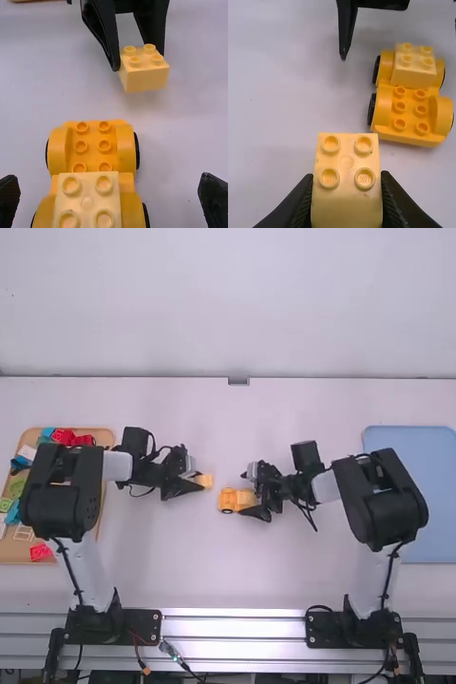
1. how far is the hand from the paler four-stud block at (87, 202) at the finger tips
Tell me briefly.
Measured at the fingertips, my distance to the paler four-stud block at (87, 202) is 0.6 inches.
